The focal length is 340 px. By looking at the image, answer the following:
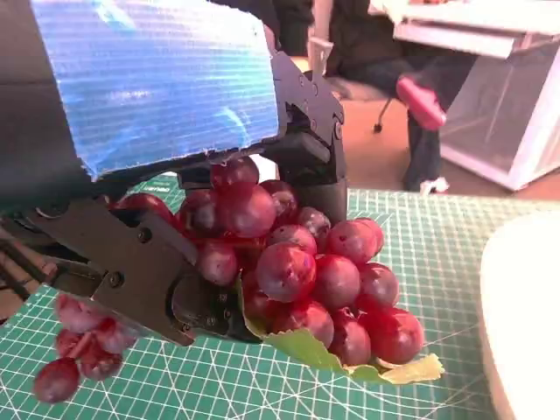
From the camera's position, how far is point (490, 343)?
0.583ft

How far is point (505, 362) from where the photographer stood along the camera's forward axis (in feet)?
0.559

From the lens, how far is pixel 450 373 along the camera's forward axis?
21.1 centimetres

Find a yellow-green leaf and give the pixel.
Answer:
(305, 348)

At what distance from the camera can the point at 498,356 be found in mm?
171

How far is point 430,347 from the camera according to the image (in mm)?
225

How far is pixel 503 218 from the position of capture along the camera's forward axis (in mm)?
331

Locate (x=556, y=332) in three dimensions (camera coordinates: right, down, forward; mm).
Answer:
(187, 81, 228)

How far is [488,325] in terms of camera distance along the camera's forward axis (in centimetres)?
18.6

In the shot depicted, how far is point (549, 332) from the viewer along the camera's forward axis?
0.753 feet
